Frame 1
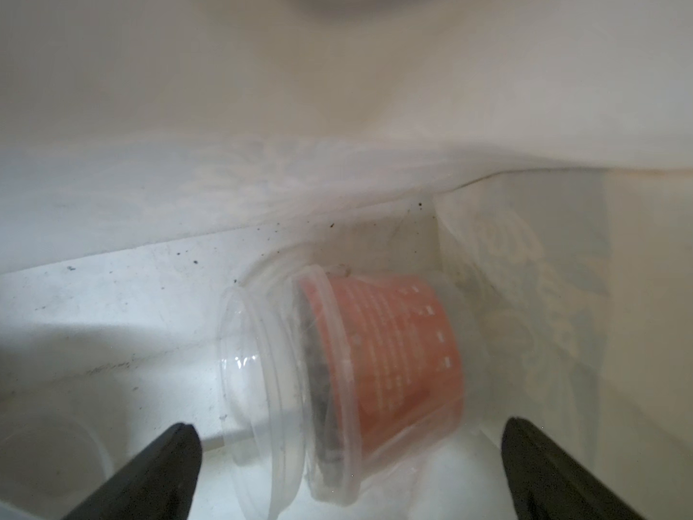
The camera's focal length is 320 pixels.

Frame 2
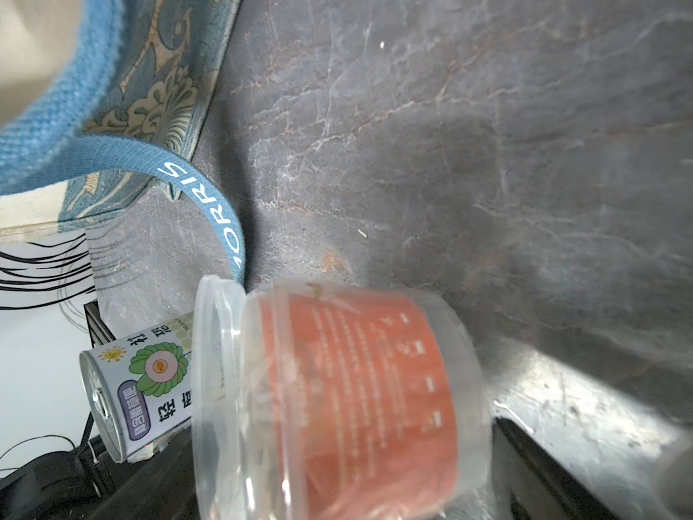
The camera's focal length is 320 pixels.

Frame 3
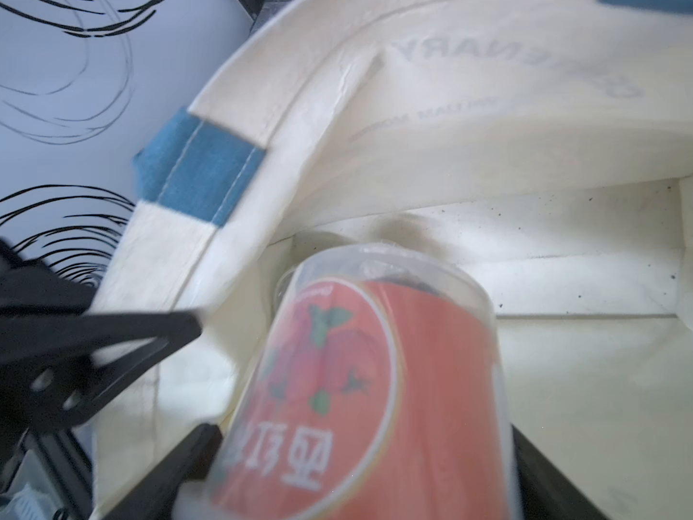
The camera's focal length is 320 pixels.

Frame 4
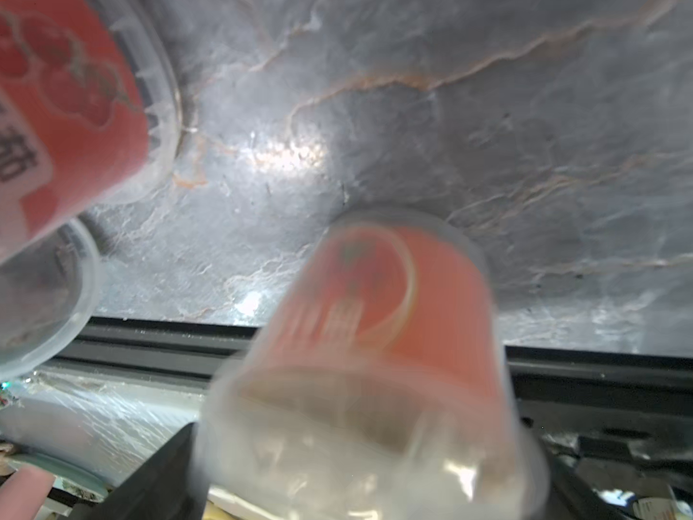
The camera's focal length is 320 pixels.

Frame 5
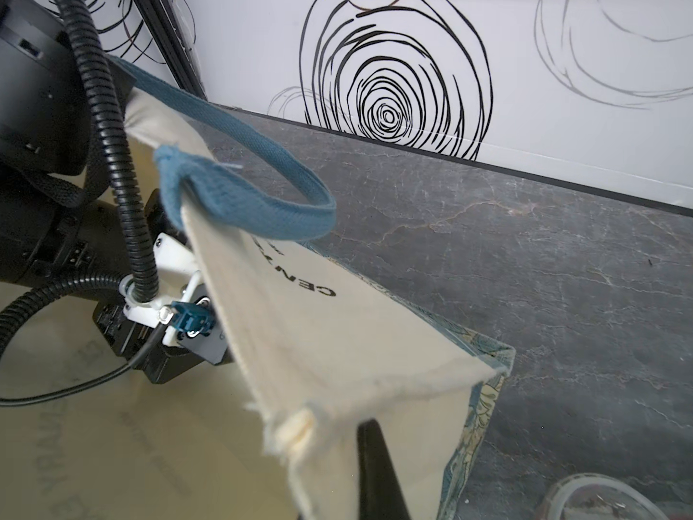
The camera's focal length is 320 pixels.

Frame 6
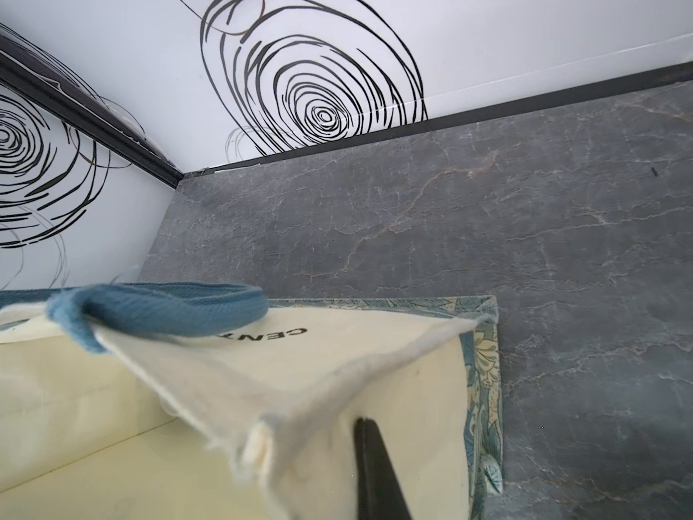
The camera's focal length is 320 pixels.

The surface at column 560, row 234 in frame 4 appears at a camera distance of 9.2 cm.
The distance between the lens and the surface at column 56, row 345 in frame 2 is 57.5 cm.
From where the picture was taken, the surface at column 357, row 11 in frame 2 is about 12.5 cm away.
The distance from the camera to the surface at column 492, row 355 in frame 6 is 25.8 cm.
